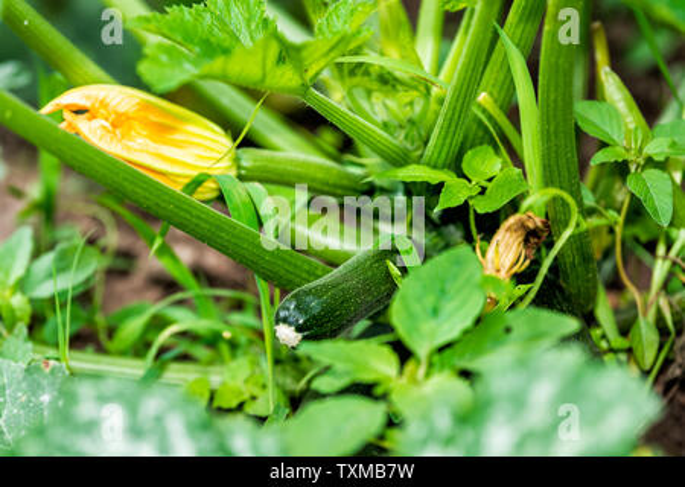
what is the distance from camera to the green plant stem near (133,367) minus the distance to the spot at pixel (557,113)
(Unit: m)
Answer:
The green plant stem near (133,367) sits 0.131 metres further back.
How far is the zucchini near (337,299) from where the picture was taken? (Unit: m)
Answer:
It's 0.645 metres away.
So how far away from us is the yellow squash blossom near (148,134) in this picture? (Unit: m)
Answer:
0.693 metres or so.
Depth to the spot at pixel (533,2), please. (Unit: m)
Answer:
Close to 0.643 metres.
Let me know whether the spot at pixel (110,166) is farther from the camera than 1.3 metres. Reply YES or NO.
Answer:
NO
Estimate the distance from the camera to the spot at pixel (286,318). (Unit: m)
Answer:
0.631 metres from the camera.
